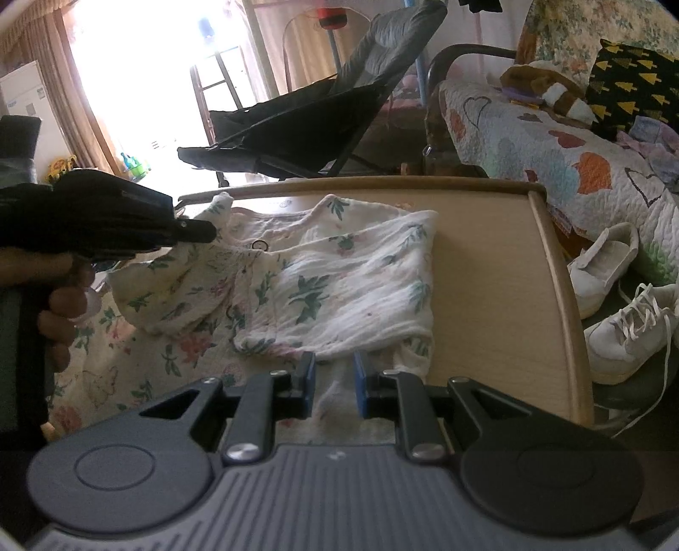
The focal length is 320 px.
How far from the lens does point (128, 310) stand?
206 millimetres

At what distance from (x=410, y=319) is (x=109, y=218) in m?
0.174

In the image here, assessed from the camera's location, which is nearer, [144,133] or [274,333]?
[274,333]

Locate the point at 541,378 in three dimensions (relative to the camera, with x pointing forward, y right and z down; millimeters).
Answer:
(145, 115, 52)

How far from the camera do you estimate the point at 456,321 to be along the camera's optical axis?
18.8cm

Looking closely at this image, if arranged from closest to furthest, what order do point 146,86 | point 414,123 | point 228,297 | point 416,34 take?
point 228,297
point 416,34
point 414,123
point 146,86

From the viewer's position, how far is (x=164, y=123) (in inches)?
98.82

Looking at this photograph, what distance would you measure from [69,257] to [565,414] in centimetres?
27.9

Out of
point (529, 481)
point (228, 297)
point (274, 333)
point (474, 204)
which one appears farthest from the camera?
point (474, 204)

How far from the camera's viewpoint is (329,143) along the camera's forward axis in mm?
746

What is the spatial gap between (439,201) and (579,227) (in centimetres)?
43.8

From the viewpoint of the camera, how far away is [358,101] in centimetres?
67.1

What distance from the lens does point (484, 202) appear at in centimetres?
27.4

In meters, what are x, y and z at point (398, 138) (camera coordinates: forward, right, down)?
(1.223, 0.265, -0.624)

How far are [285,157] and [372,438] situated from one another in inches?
28.54

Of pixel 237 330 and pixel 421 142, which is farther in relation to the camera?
pixel 421 142

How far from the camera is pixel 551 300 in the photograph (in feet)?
0.587

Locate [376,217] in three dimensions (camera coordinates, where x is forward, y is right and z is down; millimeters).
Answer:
(274, 36, -60)

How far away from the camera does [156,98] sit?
2.317 m

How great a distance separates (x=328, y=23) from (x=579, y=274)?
226.3cm

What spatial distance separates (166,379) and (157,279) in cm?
7.7

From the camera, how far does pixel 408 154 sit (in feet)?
4.066

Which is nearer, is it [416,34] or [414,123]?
[416,34]
